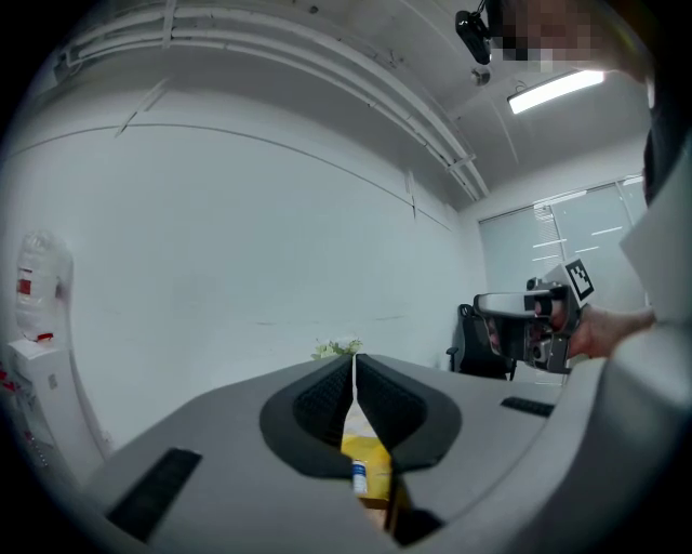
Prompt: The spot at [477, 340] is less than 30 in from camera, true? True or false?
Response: False.

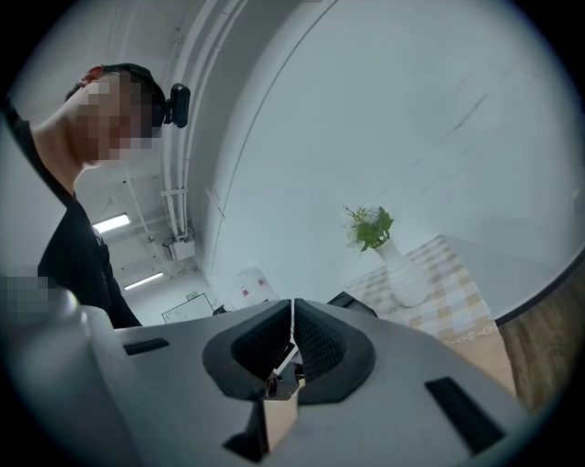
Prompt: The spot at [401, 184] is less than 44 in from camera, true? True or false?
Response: True.

